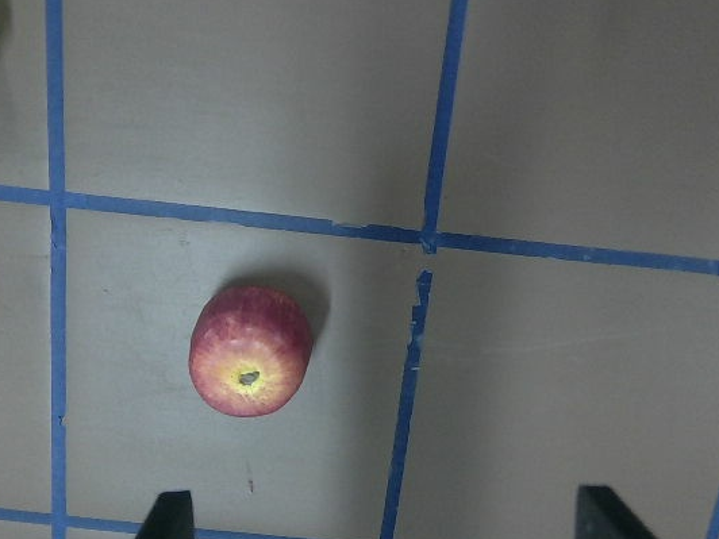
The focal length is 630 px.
The gripper needs to line up with the red apple at column 252, row 342; what side-to-side move does that take? (Unit: m) -> left by 0.060 metres
Would the hand remain short of the red apple at column 252, row 342 following a 0.4 metres forward move along its axis? -> nope
